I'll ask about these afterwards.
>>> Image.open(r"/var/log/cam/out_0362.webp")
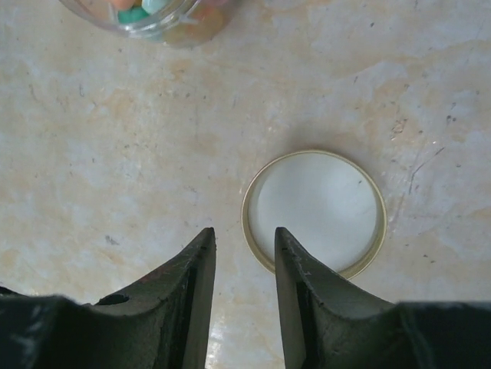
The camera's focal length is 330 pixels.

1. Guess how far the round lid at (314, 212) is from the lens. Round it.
21 centimetres
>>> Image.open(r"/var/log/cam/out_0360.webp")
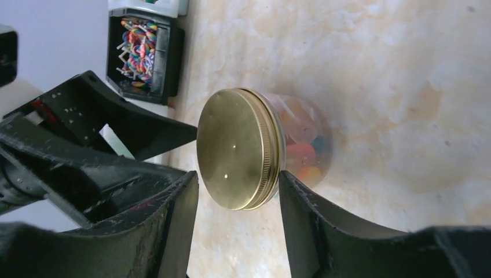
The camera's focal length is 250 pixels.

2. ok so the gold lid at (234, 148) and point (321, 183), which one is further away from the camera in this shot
point (321, 183)
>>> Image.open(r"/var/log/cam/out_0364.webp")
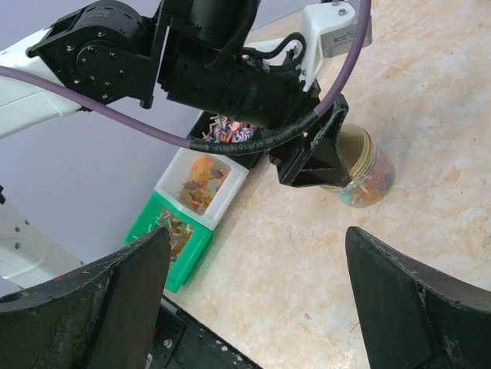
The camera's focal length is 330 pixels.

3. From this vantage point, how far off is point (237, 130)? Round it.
64 centimetres
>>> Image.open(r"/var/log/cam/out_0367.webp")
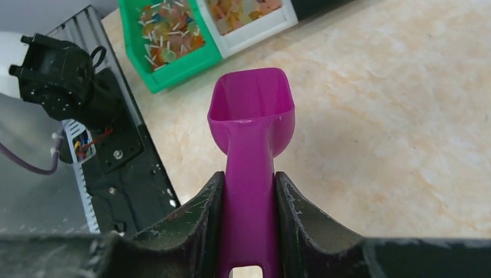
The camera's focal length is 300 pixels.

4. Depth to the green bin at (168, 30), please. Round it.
49 centimetres
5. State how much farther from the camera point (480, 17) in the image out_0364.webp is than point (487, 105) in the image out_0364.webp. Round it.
6 centimetres
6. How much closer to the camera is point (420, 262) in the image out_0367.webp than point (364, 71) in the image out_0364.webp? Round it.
49 centimetres
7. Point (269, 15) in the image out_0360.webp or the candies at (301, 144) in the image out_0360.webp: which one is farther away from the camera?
point (269, 15) in the image out_0360.webp
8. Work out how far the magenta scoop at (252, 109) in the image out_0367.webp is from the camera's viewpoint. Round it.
24 centimetres
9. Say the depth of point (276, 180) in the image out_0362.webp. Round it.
20 centimetres
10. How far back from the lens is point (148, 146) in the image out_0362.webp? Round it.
22 centimetres
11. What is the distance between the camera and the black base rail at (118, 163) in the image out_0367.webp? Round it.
44 centimetres
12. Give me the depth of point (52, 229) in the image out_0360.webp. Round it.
65 centimetres
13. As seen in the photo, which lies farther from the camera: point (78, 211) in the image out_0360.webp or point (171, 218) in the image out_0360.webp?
point (78, 211) in the image out_0360.webp
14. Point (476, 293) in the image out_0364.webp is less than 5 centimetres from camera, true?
nope
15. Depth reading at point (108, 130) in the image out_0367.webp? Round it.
47 centimetres
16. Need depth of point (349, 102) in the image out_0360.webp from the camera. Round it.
17 centimetres
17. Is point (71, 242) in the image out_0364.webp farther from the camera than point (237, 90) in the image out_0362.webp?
yep
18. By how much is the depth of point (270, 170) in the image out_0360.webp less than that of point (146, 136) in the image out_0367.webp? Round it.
31 centimetres
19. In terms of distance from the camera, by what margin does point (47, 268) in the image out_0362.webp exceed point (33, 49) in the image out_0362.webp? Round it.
4 centimetres
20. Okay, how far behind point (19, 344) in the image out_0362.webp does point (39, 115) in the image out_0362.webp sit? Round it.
21 centimetres
